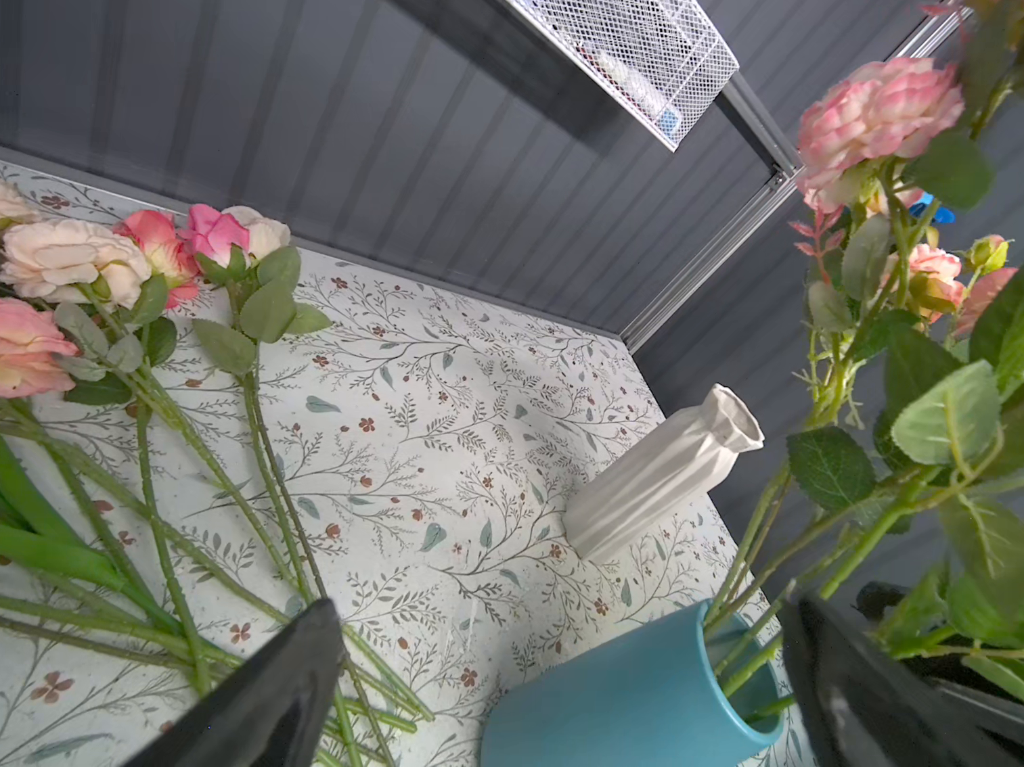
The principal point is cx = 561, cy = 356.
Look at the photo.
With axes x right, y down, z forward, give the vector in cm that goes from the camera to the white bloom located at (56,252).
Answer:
(-35.7, -7.2, 31.9)
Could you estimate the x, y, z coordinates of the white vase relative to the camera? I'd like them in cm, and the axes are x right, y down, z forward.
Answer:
(11.4, 9.2, 45.2)
